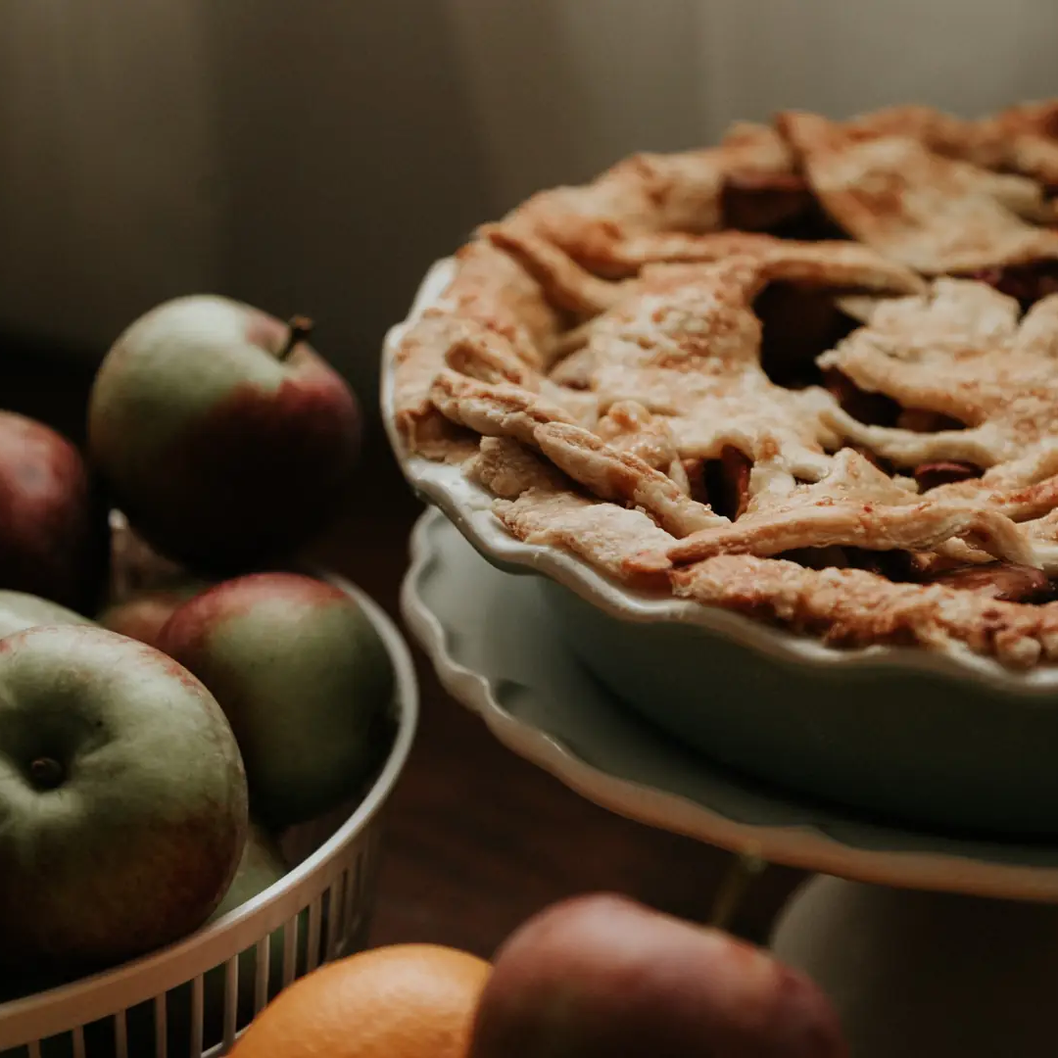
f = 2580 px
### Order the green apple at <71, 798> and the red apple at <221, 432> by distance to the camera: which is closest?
the green apple

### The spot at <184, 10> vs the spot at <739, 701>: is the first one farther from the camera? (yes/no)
yes

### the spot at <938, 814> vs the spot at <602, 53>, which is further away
the spot at <602, 53>

